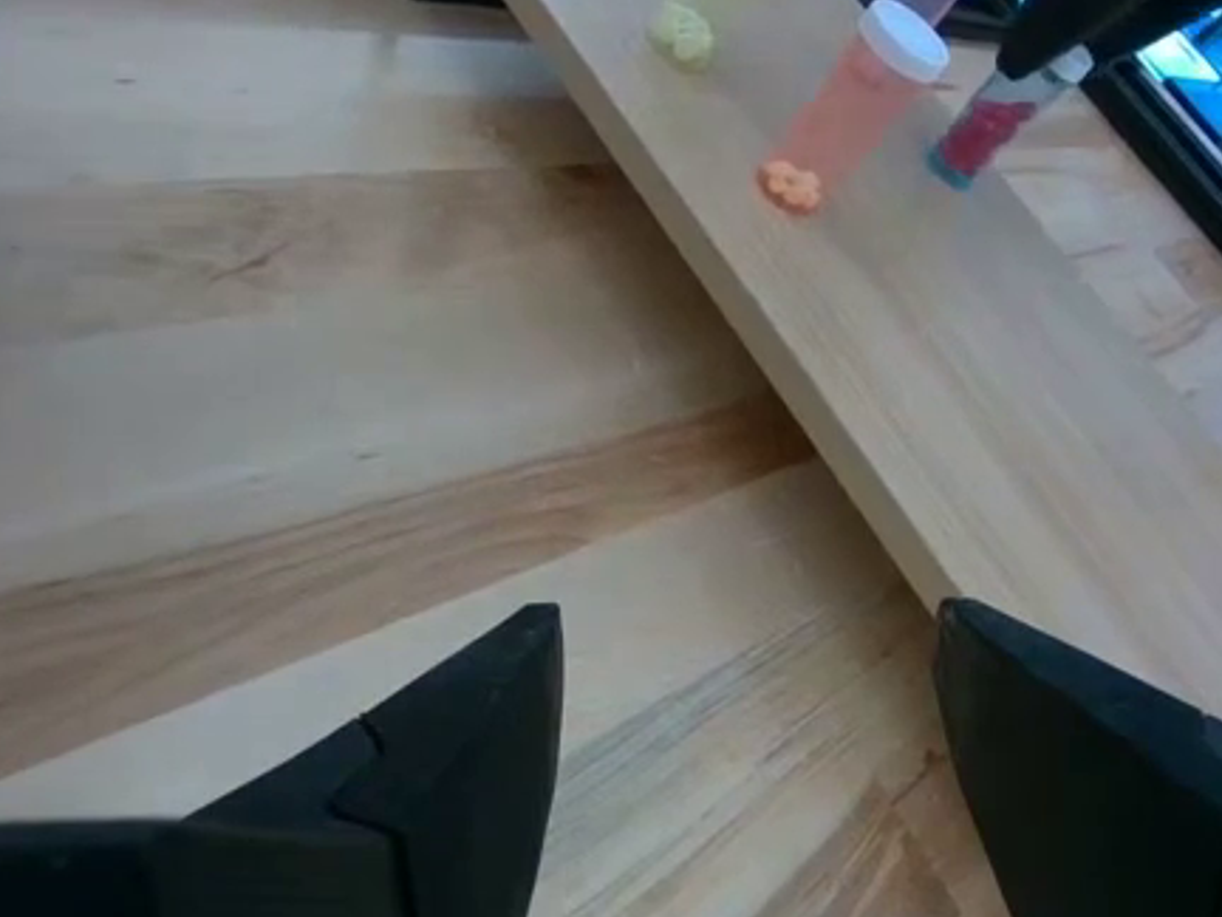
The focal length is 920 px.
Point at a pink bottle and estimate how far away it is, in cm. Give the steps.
Location: (898, 55)
Endpoints: (765, 194), (923, 21)
Apparent size = sqrt((923 - 765)^2 + (194 - 21)^2) = 234 px
Real size: about 6.6 cm
Distance = focal length * real size / apparent size = 920 * 6.6 / 234 = 25.9 cm
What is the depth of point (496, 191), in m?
0.30
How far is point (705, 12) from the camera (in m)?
0.32
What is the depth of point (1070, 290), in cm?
36.7
